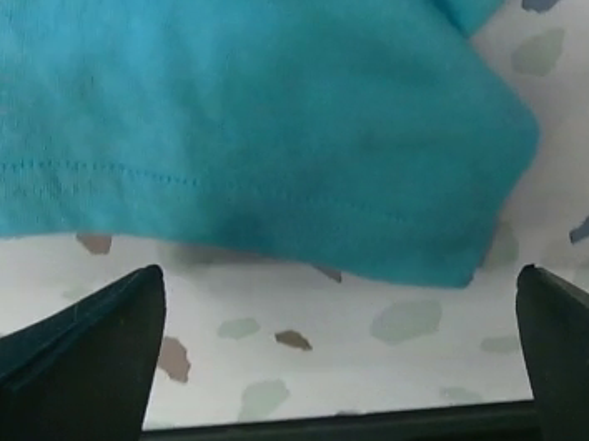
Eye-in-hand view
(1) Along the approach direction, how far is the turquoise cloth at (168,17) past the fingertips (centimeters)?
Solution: Around 2.5 centimetres to go.
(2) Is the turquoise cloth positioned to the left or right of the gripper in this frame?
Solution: That's left.
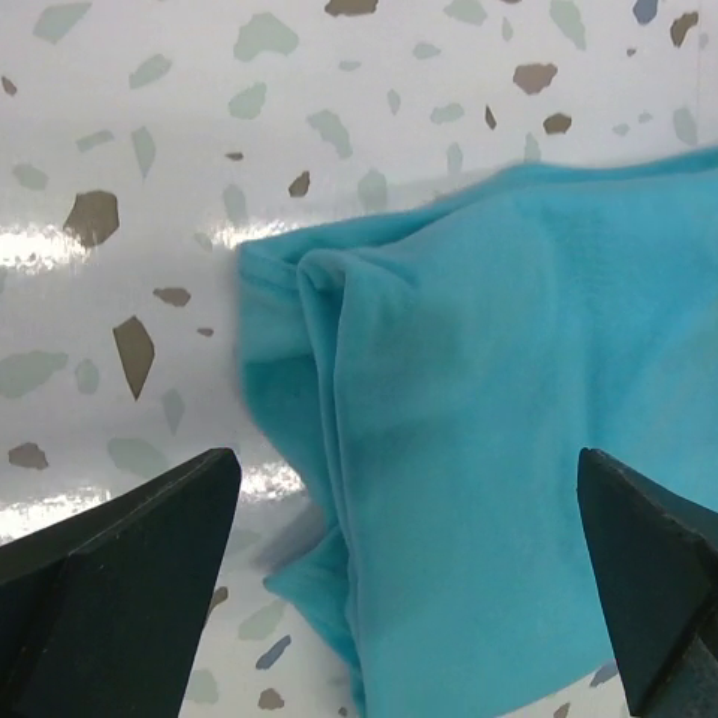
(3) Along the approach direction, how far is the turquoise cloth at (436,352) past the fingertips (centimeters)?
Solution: Around 5.0 centimetres to go.
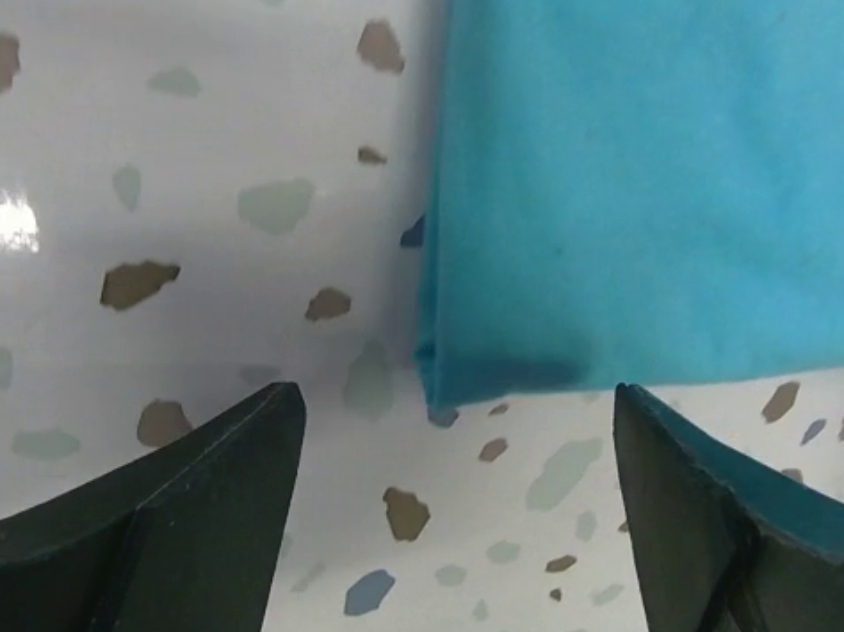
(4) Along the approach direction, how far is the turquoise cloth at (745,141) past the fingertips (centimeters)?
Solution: Around 5.2 centimetres to go.
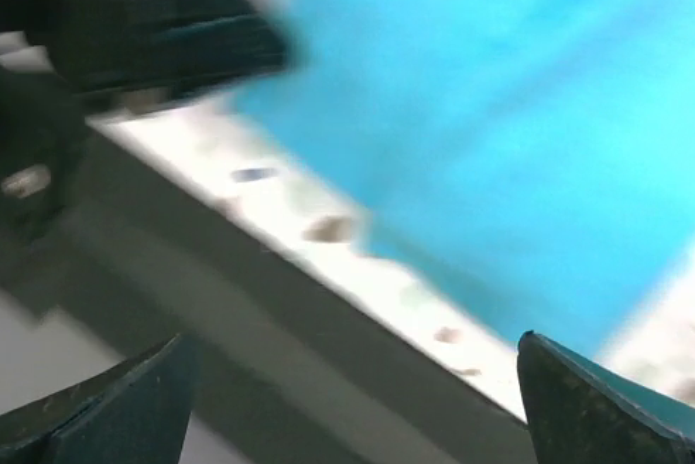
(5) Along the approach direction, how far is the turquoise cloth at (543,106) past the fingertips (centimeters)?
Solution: Around 10.9 centimetres to go.
